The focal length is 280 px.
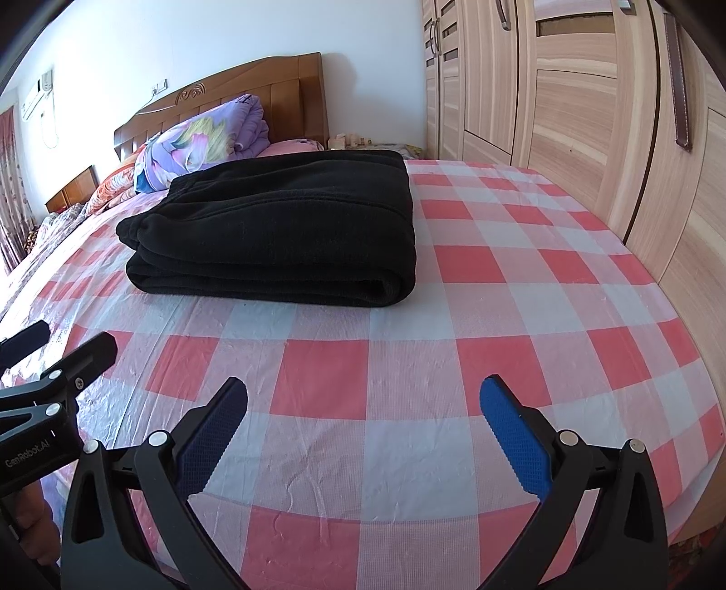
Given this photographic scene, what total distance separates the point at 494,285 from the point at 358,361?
122mm

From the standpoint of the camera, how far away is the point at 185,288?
0.212 metres

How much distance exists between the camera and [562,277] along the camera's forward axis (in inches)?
8.03

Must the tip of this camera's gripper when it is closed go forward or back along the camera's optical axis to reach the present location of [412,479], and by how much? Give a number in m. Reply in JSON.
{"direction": "back", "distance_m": 0.024}

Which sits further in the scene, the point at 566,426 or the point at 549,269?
the point at 549,269

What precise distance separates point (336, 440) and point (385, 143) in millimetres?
1855

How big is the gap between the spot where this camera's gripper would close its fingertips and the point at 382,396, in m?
0.018

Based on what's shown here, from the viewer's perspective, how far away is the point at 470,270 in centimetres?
21.6

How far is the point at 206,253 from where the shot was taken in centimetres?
18.2

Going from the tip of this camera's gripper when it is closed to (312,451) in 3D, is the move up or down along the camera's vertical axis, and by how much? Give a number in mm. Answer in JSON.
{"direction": "down", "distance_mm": 34}

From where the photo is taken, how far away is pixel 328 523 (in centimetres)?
9.1

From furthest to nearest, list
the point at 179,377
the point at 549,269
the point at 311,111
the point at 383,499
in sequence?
the point at 311,111 → the point at 549,269 → the point at 179,377 → the point at 383,499

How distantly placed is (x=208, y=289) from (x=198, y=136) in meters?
1.230

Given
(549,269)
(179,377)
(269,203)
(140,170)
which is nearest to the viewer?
(179,377)

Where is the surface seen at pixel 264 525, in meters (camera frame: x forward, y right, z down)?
(0.088, -0.044, 0.098)

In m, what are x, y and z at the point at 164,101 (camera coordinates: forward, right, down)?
(1.216, -1.433, -1.443)

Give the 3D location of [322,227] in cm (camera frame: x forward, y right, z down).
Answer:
(17.7, -2.7, -4.9)

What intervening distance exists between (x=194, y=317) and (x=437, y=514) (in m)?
0.210

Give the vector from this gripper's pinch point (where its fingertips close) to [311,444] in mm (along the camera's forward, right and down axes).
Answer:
(-9, -26, 31)

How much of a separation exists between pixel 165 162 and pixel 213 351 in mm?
1383

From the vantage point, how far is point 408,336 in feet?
0.556

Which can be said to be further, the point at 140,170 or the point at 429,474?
the point at 140,170

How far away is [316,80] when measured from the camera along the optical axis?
1.252 meters

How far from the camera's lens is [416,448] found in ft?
0.380

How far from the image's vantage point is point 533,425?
0.067 metres

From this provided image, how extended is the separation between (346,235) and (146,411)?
0.180m

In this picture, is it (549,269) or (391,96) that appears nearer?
(549,269)
